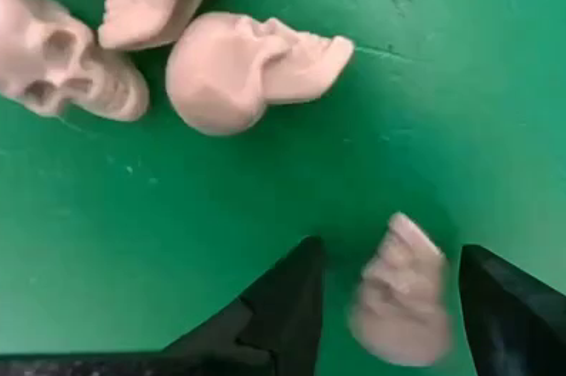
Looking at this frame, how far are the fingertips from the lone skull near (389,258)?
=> 4 millimetres
